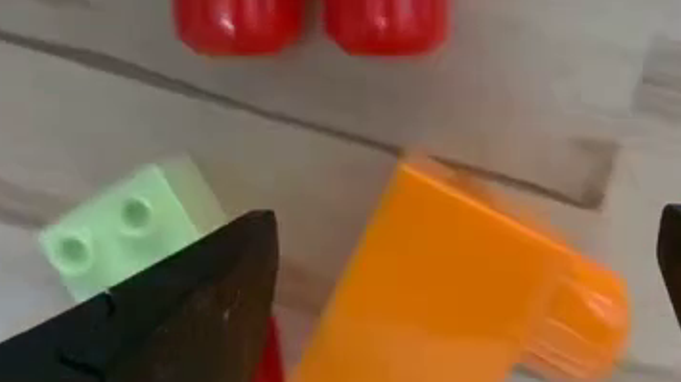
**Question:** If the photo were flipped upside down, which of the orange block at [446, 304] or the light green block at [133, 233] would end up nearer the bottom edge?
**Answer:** the light green block

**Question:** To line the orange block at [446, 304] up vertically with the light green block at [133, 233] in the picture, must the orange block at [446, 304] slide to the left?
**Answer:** yes

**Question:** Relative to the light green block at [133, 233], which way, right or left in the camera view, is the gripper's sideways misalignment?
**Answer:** right

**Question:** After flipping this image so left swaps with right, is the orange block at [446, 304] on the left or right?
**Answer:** left

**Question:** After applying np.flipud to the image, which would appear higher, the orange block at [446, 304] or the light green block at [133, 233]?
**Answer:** the orange block

